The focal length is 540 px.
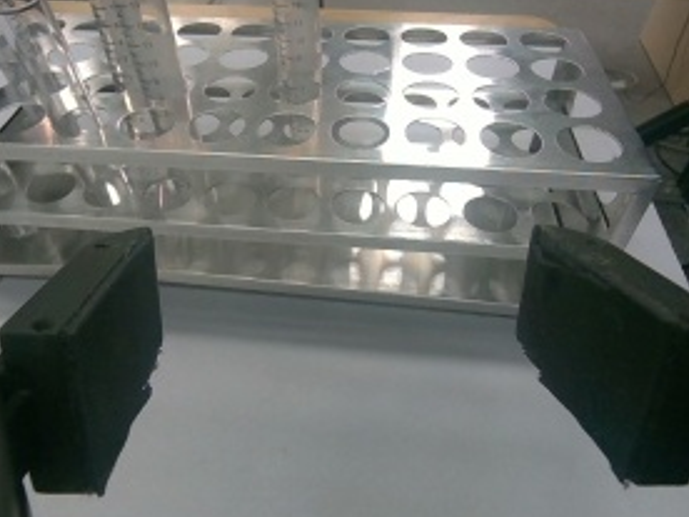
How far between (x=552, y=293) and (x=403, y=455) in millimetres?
103

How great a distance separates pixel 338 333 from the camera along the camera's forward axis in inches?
8.24

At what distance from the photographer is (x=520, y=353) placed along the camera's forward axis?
0.20m

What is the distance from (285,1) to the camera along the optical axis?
182mm

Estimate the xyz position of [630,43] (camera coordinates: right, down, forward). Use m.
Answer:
(0.974, -0.735, 1.944)

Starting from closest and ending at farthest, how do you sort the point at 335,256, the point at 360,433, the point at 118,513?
1. the point at 118,513
2. the point at 360,433
3. the point at 335,256

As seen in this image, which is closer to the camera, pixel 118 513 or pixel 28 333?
pixel 28 333

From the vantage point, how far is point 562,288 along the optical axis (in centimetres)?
9.0

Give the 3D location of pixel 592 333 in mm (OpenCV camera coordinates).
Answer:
(37, 11, 85)

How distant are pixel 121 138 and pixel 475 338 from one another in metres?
0.14

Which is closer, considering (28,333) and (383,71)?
(28,333)

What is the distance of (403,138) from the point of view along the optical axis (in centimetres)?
17.3

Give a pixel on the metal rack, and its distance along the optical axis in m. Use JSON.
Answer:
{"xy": [273, 181], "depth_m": 0.174}

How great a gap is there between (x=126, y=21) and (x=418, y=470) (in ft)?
0.56

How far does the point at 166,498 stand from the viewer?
0.16m

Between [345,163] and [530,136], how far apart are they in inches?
2.41

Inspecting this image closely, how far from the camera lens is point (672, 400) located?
74 millimetres

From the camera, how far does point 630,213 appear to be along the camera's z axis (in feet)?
0.56
